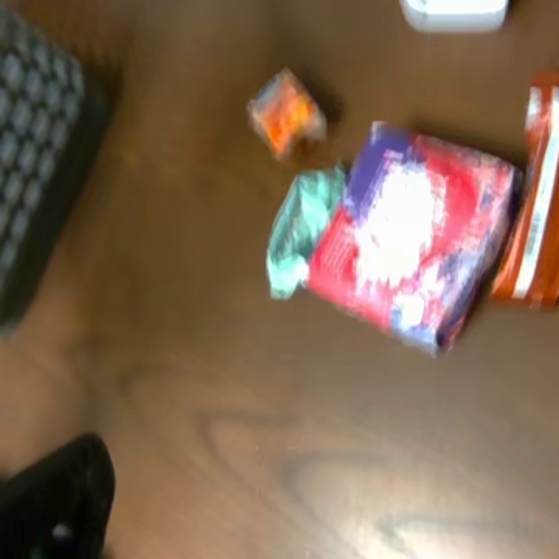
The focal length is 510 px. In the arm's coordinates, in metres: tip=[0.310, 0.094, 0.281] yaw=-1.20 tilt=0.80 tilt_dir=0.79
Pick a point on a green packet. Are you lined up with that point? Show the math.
Green packet: at (315, 193)
Spot straight below the gripper: (512, 435)
Error right in the image ≈ -0.128 m
Error up in the image ≈ 0.181 m
Image right, in the arm's axes = (cos(yaw), sin(yaw)) = (cos(-1.20), sin(-1.20)) = (0.362, -0.932)
Image up, in the arm's axes = (-sin(yaw), cos(yaw)) = (0.932, 0.362)
Move = error right · image right + error up · image up = -0.128 · (0.362, -0.932) + 0.181 · (0.932, 0.362) = (0.122, 0.185) m
New position = tip + move = (0.310, 0.094) + (0.122, 0.185) = (0.432, 0.279) m
Length of the move = √(0.122² + 0.185²) = 0.222 m
Lined up (within 0.02 m)? 0.222 ≥ 0.02, so no
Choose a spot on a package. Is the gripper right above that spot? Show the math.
Package: at (530, 278)
Spot straight below the gripper: (512, 435)
Error right in the image ≈ 0.022 m
Error up in the image ≈ 0.102 m
Image right, in the arm's axes = (cos(yaw), sin(yaw)) = (cos(-1.20), sin(-1.20)) = (0.362, -0.932)
Image up, in the arm's axes = (-sin(yaw), cos(yaw)) = (0.932, 0.362)
Move = error right · image right + error up · image up = 0.022 · (0.362, -0.932) + 0.102 · (0.932, 0.362) = (0.103, 0.016) m
New position = tip + move = (0.310, 0.094) + (0.103, 0.016) = (0.413, 0.110) m
Length of the move = √(0.103² + 0.016²) = 0.104 m
Lined up (within 0.02 m)? 0.104 ≥ 0.02, so no
